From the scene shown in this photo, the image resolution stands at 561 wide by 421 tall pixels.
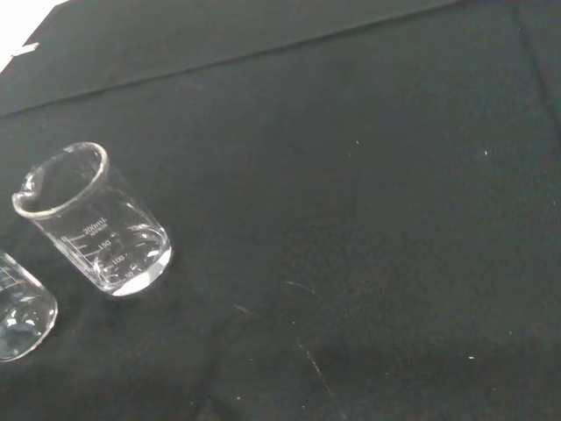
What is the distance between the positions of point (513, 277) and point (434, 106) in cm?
17.4

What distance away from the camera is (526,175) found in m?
0.357

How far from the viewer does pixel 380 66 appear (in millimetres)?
495

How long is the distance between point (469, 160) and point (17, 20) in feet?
2.734

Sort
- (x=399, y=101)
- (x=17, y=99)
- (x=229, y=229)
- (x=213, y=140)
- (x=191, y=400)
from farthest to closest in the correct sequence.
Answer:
(x=17, y=99) → (x=213, y=140) → (x=399, y=101) → (x=229, y=229) → (x=191, y=400)

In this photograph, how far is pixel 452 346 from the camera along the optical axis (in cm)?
29.4

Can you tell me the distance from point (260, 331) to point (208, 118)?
0.848ft

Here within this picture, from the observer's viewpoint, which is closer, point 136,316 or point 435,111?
point 136,316

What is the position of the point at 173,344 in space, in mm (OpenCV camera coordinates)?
(-72, 88, 355)

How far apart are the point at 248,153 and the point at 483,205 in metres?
0.205

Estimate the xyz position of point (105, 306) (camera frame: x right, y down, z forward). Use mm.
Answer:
(-131, 71, 399)

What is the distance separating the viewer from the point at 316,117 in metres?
0.474

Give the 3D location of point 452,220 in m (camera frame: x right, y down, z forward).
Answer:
(0.111, 0.006, 0.351)

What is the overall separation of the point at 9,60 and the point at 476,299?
771mm

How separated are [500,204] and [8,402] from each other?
0.354 meters

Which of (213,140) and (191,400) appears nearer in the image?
(191,400)

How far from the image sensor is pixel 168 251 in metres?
0.410

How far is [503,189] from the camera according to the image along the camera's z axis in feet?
1.166

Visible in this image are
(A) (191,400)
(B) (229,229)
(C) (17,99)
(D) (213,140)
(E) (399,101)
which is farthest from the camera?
(C) (17,99)

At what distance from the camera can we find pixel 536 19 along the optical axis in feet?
1.540

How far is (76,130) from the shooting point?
595 millimetres

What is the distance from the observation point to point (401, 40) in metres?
0.512

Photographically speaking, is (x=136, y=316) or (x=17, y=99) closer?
(x=136, y=316)
